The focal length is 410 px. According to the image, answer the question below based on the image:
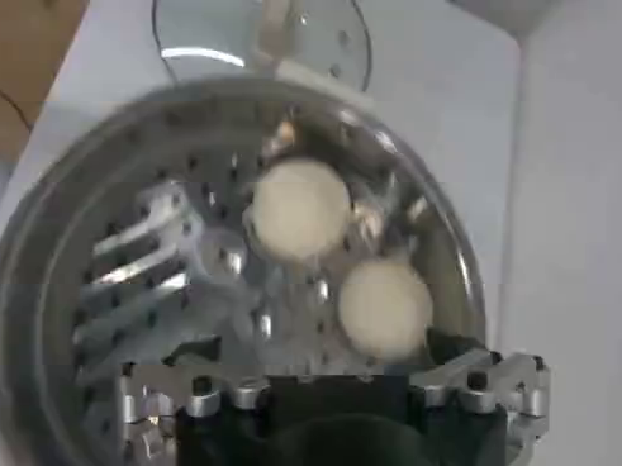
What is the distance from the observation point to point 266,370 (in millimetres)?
296

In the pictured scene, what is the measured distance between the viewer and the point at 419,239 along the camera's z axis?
319mm

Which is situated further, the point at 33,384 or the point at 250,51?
the point at 250,51

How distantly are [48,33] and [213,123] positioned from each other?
1.211m

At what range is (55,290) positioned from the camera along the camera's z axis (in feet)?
0.857

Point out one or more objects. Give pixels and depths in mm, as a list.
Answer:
- steamer (25, 253): 214 mm

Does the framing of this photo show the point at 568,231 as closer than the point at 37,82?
Yes

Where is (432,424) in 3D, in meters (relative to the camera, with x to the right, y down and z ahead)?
(0.034, 0.053, 0.113)

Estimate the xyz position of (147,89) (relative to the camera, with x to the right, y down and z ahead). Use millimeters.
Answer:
(-190, -167, 478)

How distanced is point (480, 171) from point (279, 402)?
55.5 centimetres

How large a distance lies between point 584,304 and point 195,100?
44.9 centimetres

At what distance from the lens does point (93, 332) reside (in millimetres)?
264

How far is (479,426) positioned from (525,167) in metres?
0.574

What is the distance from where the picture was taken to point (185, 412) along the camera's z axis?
0.115 meters

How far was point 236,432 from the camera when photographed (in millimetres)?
108

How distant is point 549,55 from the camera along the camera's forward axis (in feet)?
2.021

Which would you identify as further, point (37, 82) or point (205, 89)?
point (37, 82)

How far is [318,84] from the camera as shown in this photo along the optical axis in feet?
1.012
